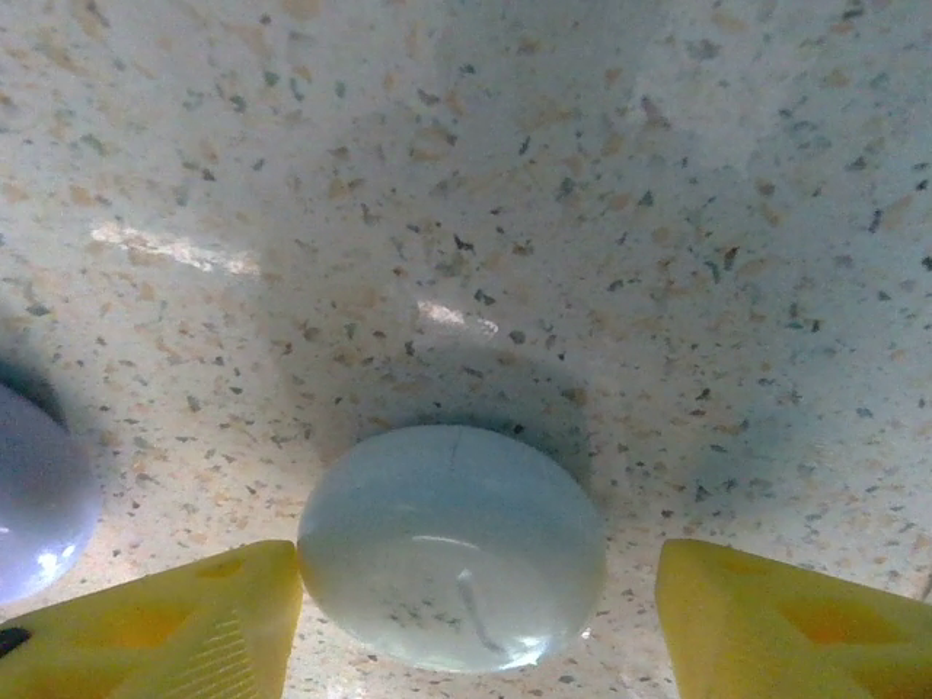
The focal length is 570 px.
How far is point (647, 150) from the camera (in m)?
0.066
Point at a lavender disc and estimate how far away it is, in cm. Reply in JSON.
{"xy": [37, 495], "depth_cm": 8.8}
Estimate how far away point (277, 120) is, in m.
0.067
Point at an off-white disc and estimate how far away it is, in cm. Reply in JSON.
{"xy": [452, 546], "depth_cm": 7.0}
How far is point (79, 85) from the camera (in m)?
0.067
